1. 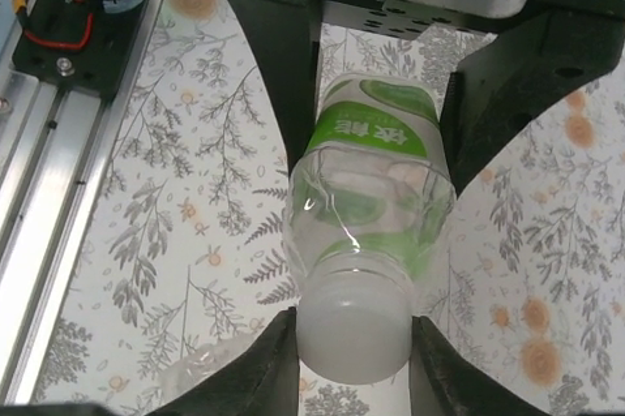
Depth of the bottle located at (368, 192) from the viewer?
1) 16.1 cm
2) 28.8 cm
1) 16.1 cm
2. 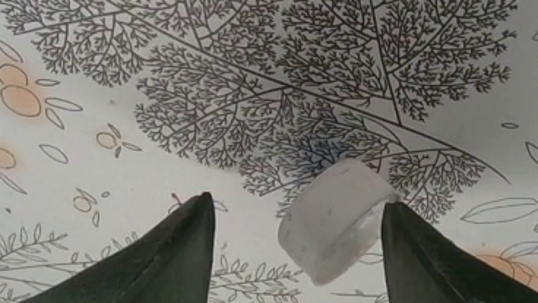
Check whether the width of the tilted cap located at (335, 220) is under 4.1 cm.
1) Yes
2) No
1) Yes
